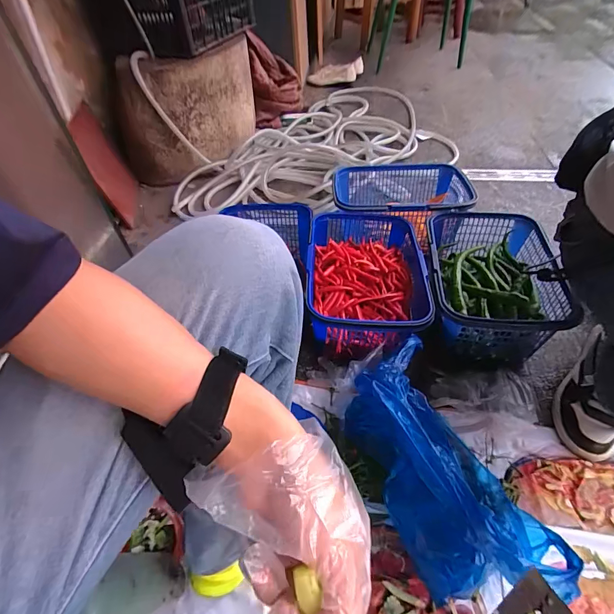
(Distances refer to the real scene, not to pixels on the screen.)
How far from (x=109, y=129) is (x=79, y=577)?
124.4 cm

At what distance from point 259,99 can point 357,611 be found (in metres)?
1.539

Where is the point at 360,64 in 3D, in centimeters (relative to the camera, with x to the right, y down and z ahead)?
(23.4, -106.9, 163.6)

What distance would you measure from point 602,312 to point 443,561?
14.67 inches

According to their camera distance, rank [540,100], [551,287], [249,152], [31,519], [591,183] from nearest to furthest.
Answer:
[31,519], [591,183], [551,287], [249,152], [540,100]

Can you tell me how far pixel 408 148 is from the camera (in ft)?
4.293

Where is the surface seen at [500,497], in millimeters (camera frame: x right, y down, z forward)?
(298, 294, 573)

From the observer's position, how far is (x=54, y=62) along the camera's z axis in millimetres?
1042

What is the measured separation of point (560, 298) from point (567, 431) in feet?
0.762

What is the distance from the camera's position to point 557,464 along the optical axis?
2.002ft

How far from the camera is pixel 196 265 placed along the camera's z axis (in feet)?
0.947

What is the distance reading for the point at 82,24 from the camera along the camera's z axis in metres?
1.020

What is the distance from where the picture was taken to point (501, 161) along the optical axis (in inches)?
50.74

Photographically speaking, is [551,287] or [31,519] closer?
[31,519]

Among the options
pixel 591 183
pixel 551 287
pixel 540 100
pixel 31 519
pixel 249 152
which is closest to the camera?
pixel 31 519

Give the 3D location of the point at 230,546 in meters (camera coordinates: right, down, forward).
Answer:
(-0.096, 0.302, 0.468)

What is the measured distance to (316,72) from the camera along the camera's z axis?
1782 mm

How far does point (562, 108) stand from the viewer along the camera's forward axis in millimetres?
1549

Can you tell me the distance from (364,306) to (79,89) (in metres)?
1.066

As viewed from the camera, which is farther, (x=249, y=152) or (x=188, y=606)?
(x=249, y=152)

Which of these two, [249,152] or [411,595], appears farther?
[249,152]

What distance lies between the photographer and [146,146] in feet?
3.800

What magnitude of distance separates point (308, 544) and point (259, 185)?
110.7cm
